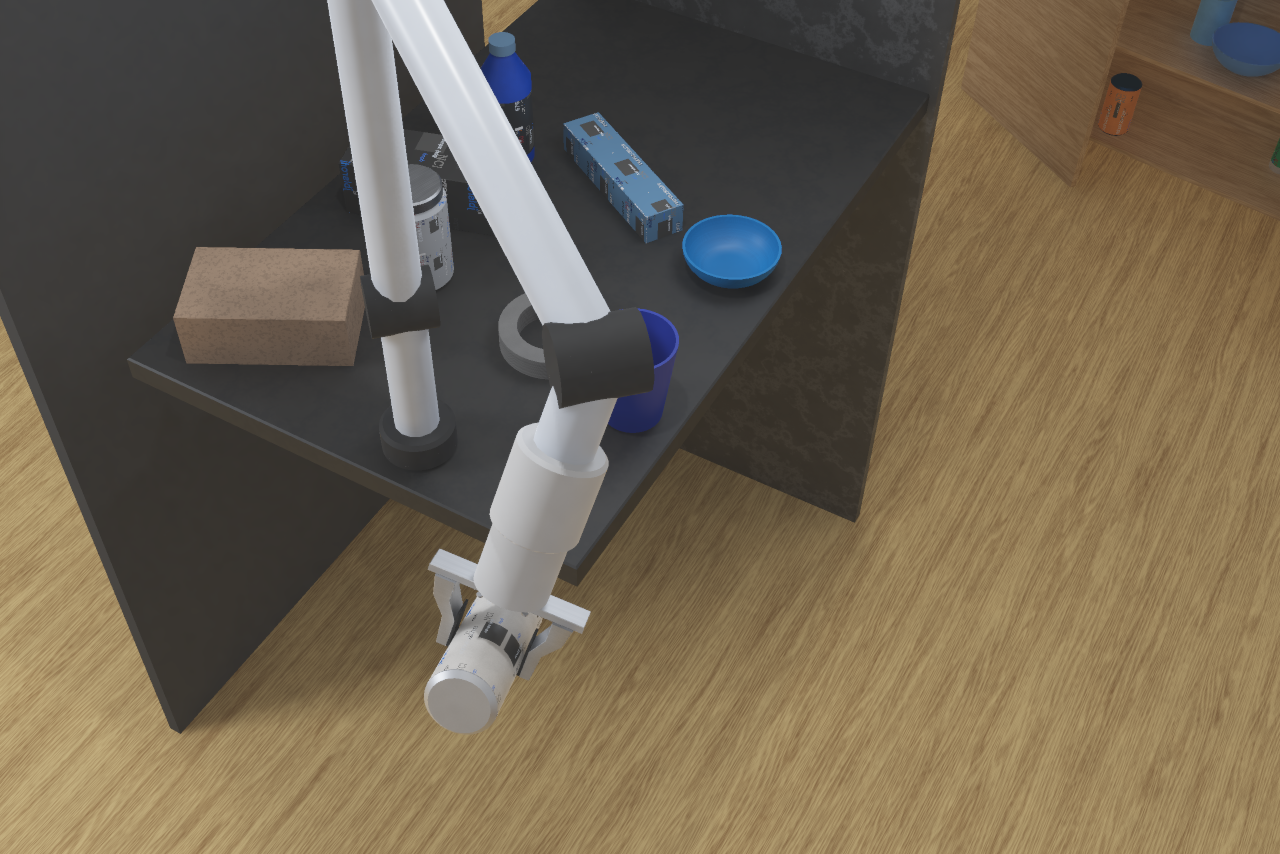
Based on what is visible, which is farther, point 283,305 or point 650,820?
point 650,820

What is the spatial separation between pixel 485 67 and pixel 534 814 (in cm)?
106.4

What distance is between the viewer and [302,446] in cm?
147.0

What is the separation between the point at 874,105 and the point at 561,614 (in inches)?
40.74

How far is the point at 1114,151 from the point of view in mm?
3217

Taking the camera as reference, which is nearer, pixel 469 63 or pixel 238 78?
pixel 469 63

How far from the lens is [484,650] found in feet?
3.405

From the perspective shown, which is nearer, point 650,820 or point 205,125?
point 205,125

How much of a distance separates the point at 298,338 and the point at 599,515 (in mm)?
367

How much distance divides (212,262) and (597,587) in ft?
3.399

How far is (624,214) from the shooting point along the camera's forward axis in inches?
66.74

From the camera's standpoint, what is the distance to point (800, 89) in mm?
1880

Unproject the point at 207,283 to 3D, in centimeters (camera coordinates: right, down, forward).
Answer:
(-44.3, -14.7, 151.8)

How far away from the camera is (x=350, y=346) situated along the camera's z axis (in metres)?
1.515

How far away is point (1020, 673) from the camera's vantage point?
2305mm

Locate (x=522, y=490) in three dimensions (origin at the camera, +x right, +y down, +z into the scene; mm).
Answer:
(-78, 42, 984)

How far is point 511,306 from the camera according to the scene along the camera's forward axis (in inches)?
61.54
